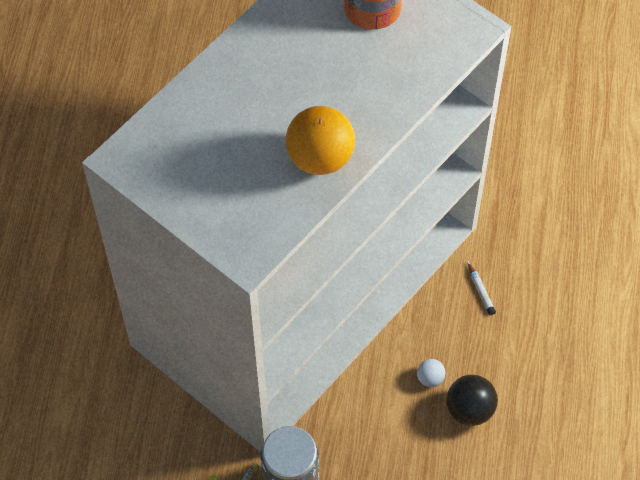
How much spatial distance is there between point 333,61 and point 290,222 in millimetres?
224

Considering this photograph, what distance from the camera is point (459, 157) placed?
2.24 metres

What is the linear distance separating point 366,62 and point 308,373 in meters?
0.54

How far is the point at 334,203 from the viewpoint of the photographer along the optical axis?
1822 millimetres

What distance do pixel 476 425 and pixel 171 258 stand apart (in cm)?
57.1

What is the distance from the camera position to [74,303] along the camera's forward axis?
91.90 inches

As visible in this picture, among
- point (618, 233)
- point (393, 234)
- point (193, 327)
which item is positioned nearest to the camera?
point (193, 327)

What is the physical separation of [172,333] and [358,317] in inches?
12.74

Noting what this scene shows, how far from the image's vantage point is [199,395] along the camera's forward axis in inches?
87.97

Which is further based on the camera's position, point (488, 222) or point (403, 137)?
point (488, 222)

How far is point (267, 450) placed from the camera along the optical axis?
6.840ft

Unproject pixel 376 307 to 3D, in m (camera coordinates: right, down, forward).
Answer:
(0.082, 0.098, 2.316)

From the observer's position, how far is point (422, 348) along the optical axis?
2.30 metres

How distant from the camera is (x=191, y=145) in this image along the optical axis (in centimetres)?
185.9

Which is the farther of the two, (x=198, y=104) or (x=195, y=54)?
(x=195, y=54)

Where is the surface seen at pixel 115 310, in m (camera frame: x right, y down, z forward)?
(-0.298, 0.103, 2.329)

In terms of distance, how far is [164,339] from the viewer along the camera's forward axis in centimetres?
215.1
